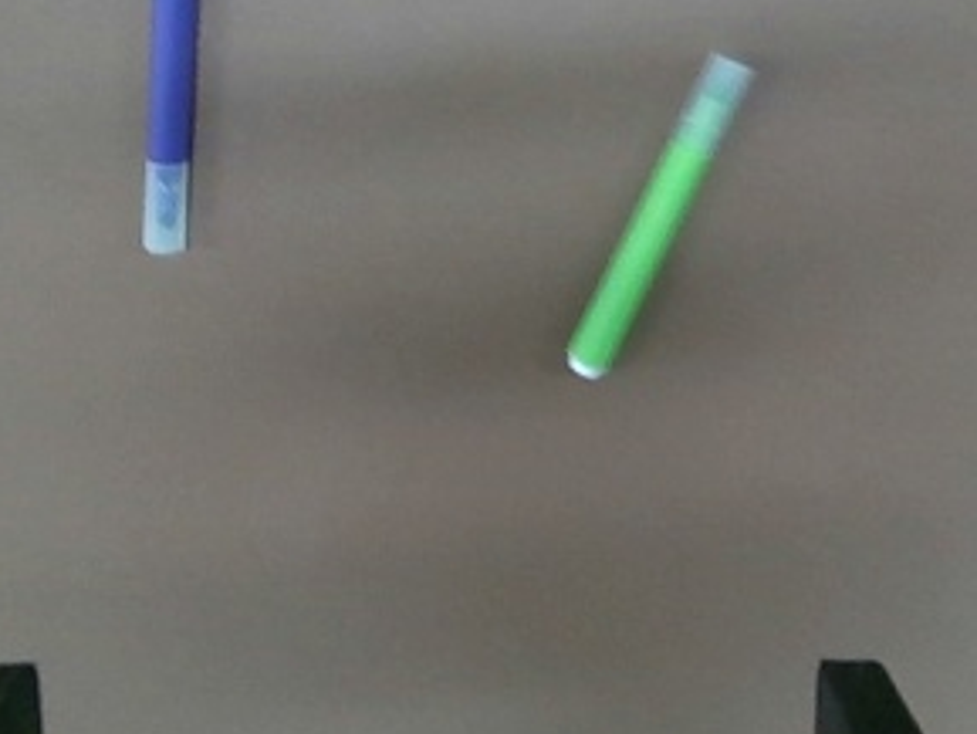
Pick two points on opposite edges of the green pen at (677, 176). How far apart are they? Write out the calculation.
Physical size ~ 12.9 cm
Edge pixels: (582, 373), (733, 63)
Size in pixels = sqrt((733 - 582)**2 + (373 - 63)**2) = 345 px
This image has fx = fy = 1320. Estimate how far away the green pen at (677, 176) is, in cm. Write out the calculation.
Depth = focal length * physical size / size in pixels = 1320 * 12.9 / 345 = 49.4 cm
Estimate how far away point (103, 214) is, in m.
0.498
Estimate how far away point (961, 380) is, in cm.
50.7
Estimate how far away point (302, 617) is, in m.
0.546
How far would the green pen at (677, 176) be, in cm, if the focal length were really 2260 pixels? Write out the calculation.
Depth = focal length * physical size / size in pixels = 2260 * 12.9 / 345 = 84.5 cm
